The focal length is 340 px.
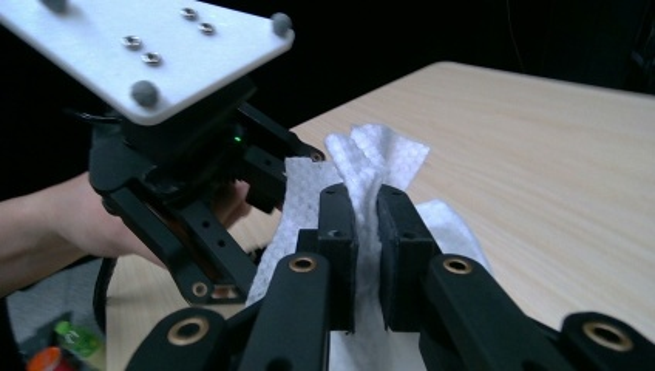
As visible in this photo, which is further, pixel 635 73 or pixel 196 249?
pixel 635 73

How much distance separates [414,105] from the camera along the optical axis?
488 mm

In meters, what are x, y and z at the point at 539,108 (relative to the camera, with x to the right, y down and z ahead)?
(0.263, -0.095, 0.409)

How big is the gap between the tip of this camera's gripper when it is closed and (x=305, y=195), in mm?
20

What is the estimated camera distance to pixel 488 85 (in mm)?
488

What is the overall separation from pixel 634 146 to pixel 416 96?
268mm

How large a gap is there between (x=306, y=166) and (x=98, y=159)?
0.081 metres

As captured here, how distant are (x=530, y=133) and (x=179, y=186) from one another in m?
0.379

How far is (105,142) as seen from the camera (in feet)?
0.430

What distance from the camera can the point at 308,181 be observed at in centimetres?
12.6

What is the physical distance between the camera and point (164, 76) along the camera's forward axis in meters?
0.092

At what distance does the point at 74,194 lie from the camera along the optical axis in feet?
0.563

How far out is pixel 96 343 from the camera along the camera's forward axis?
3.131 feet

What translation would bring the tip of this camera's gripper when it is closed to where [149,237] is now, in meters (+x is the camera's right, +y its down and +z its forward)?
(-0.076, 0.011, 0.014)

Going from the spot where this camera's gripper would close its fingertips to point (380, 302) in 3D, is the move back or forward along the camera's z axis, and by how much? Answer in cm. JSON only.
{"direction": "back", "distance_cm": 2.7}

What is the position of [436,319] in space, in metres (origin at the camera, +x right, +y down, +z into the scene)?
(0.022, 0.027, 0.068)

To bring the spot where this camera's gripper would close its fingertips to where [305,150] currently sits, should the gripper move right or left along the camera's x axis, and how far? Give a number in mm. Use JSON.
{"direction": "left", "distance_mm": 20}

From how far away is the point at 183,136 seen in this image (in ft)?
0.389

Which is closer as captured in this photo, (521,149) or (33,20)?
(33,20)

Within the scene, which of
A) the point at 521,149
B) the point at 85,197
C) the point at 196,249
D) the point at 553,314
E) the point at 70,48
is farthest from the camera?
the point at 521,149

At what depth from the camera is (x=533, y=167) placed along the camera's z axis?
1.071 ft

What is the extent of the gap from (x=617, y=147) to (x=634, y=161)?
25 millimetres

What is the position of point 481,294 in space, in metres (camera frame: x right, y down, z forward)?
(0.028, 0.019, 0.060)

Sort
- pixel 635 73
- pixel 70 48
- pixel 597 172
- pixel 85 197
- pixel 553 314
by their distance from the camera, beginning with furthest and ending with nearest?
pixel 635 73 → pixel 597 172 → pixel 553 314 → pixel 85 197 → pixel 70 48

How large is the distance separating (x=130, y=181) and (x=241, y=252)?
0.051m

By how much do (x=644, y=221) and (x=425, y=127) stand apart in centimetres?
23.7
